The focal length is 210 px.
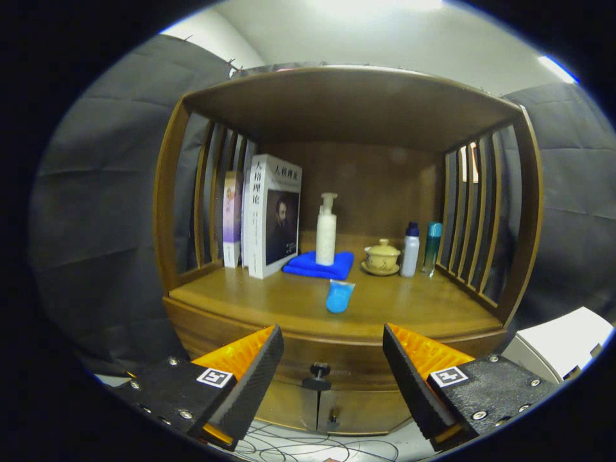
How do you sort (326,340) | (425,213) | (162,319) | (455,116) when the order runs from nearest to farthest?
(326,340) → (455,116) → (425,213) → (162,319)

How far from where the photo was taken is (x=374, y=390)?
0.20m

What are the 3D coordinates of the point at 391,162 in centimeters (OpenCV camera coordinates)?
(21.3, -20.8, 49.2)

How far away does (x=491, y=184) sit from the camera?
0.867ft

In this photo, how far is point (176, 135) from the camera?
24.4cm

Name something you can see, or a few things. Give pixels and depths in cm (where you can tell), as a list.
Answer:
- folded blue cloth (303,265): 42.6 cm
- little blue tube (338,296): 27.1 cm
- white pump bottle (326,231): 44.3 cm
- small dark knob (319,371)
- wooden countertop (422,308): 26.2 cm
- drawer (359,362): 20.1 cm

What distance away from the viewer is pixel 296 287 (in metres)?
0.36

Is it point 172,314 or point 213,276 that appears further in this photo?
point 213,276

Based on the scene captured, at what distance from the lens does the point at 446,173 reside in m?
0.44

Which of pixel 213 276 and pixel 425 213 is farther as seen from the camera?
pixel 425 213

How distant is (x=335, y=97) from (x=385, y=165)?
28.6 cm

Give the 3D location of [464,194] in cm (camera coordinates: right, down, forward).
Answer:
(34.2, -9.9, 36.3)

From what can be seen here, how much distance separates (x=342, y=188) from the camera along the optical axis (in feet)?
1.73

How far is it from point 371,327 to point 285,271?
0.24 m

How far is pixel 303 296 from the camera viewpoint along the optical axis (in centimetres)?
31.9

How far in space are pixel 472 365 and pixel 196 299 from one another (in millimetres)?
339

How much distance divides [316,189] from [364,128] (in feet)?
0.73

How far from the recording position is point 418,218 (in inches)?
19.45
